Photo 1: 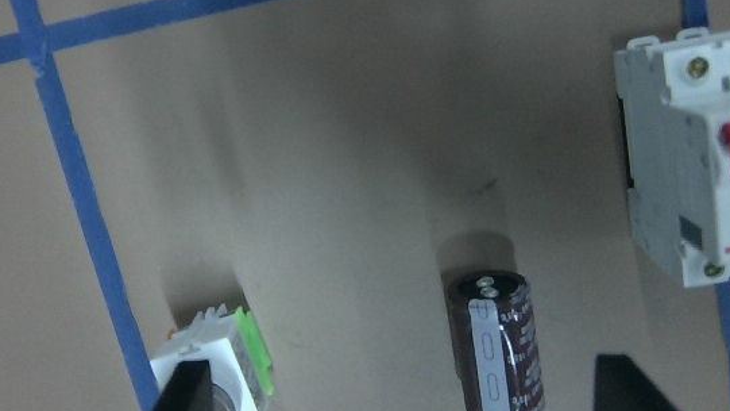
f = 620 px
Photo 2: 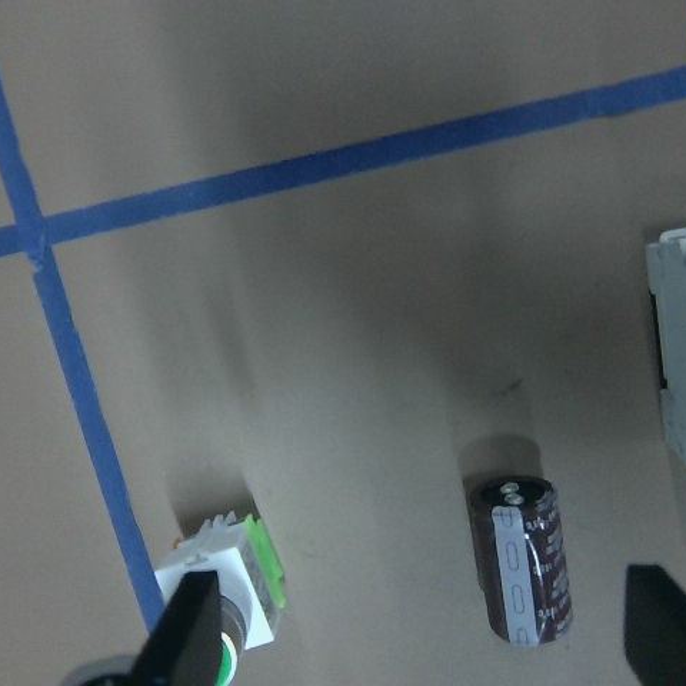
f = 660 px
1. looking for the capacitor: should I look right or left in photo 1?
right
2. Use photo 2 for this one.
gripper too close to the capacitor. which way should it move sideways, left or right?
left
